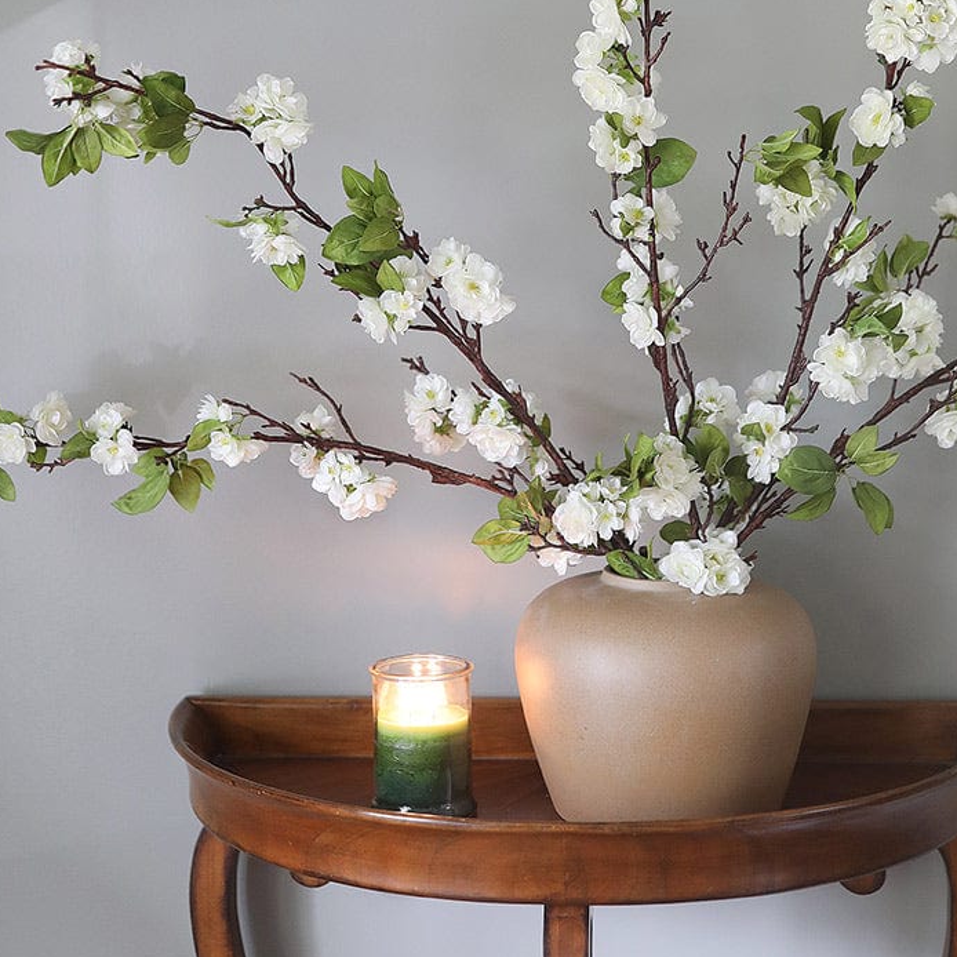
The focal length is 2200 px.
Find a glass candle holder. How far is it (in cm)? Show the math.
Position in the image: (421, 735)
Edge pixels: (417, 654), (426, 812)
Span in the image = √((426 − 417)² + (812 − 654)²) = 158 px
True span ≈ 12.9 cm
Distance = focal length × true span ÷ span in the image = 2200 × 12.9 ÷ 158 = 179.6 cm
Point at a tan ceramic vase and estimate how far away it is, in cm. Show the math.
Position in the image: (663, 695)
Edge pixels: (520, 688), (806, 705)
Span in the image = √((806 − 520)² + (705 − 688)²) = 287 px
True span ≈ 22.2 cm
Distance = focal length × true span ÷ span in the image = 2200 × 22.2 ÷ 287 = 170.2 cm
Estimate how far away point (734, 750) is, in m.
1.714
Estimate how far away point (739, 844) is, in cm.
164.6
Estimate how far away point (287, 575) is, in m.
2.041
